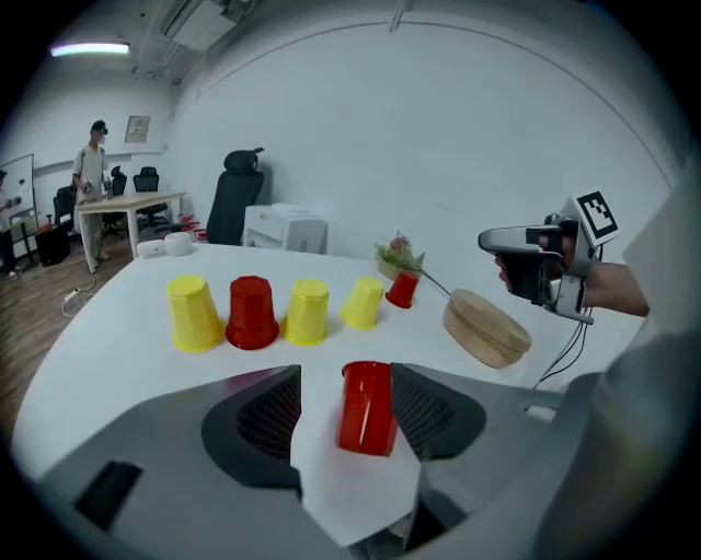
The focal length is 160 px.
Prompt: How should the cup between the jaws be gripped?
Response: Close the jaws gently on its sides so the thin wall isn't crushed.

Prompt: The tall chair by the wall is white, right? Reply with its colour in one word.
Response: Black

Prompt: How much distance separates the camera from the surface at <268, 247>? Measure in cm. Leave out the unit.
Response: 68.9

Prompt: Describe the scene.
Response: A gripper reaches over a white table holding red and yellow cups, a small plant and a round wooden item. On the right, a hand holds another device with a black-and-white marker on it. Behind are office chairs, a second table and a person standing in the room.

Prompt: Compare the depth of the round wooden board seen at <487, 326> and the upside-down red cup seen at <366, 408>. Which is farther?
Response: round wooden board

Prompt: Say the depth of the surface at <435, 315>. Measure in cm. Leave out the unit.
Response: 40.8

